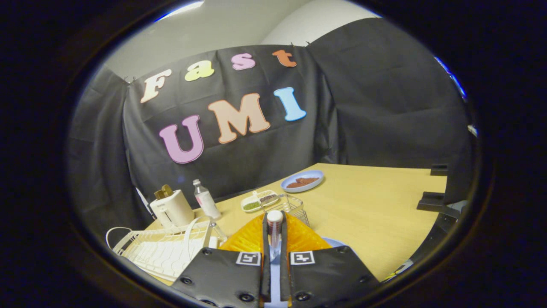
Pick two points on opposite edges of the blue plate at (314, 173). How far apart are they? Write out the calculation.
True span ≈ 21.1 cm
Edge pixels: (282, 188), (323, 174)
Span in pixels = sqrt((323 - 282)^2 + (188 - 174)^2) = 43 px
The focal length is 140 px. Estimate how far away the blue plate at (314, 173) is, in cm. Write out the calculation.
Distance from the camera = focal length * true span / span in pixels = 140 * 21.1 / 43 = 68.7 cm
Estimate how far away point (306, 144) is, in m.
0.986
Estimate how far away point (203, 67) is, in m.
0.726
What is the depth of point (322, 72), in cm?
95.3
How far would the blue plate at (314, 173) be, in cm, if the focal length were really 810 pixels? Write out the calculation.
Distance from the camera = focal length * true span / span in pixels = 810 * 21.1 / 43 = 397.5 cm
